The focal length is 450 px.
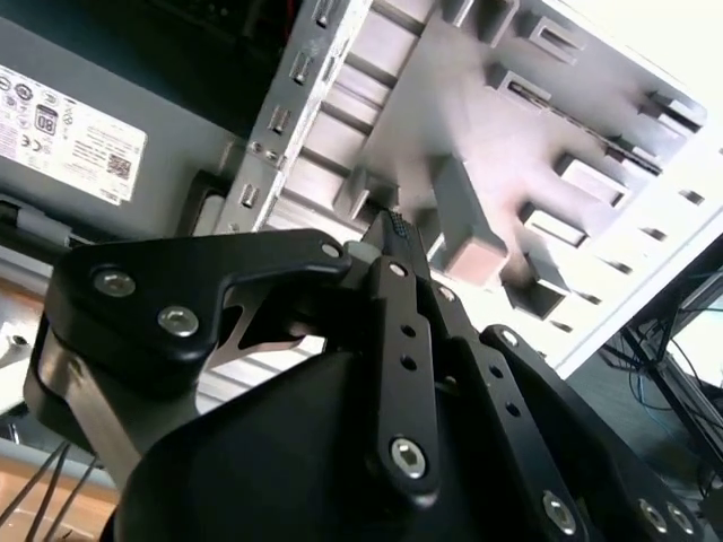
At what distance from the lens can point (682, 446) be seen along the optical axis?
172.3 centimetres

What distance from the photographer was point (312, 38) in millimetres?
163

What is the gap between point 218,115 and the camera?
20.4 cm

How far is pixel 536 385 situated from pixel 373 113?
0.910 feet

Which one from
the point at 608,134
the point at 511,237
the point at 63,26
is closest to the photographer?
the point at 63,26

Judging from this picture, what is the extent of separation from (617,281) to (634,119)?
15.4 cm

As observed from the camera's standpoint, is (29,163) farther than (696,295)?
No

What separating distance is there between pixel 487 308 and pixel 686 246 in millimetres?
180

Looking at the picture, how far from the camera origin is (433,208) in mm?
375

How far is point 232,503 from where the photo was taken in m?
0.056

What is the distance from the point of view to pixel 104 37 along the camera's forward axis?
0.213m

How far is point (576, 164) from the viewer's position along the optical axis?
33.6 cm

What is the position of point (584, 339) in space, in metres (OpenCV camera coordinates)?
(0.228, 0.073, 0.451)

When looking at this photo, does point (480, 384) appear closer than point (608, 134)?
Yes

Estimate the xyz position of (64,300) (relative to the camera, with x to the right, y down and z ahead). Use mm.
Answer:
(-47, 5, 71)

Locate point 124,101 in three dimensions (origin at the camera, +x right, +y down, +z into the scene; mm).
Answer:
(-102, -72, 192)

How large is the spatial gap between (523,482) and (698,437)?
46.75 inches

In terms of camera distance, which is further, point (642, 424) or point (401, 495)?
point (642, 424)

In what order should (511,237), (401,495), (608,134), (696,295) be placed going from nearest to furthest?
(401,495) < (608,134) < (511,237) < (696,295)

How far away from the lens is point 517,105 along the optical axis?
0.327m

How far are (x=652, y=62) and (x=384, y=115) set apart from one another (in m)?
0.193

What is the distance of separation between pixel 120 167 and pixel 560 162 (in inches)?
12.01

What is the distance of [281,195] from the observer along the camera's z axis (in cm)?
38.1
